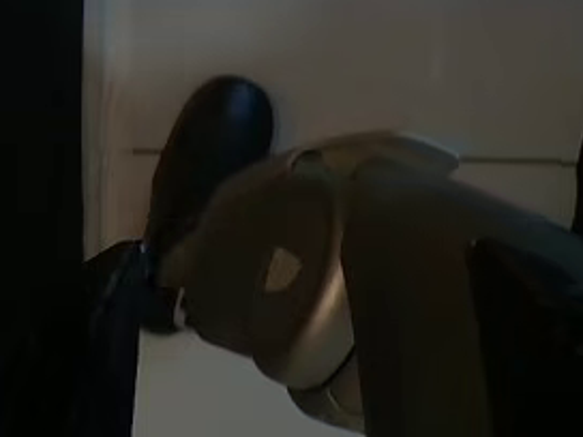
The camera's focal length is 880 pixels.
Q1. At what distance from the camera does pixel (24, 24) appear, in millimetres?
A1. roughly 577 millimetres

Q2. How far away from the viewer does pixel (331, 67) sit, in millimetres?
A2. roughly 637 millimetres

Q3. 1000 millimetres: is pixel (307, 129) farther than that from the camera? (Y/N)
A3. N

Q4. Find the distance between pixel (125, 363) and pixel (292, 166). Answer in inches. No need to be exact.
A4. roughly 7 inches

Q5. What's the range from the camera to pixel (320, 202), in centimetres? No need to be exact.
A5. roughly 25 centimetres

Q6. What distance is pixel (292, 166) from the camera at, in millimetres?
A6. roughly 277 millimetres

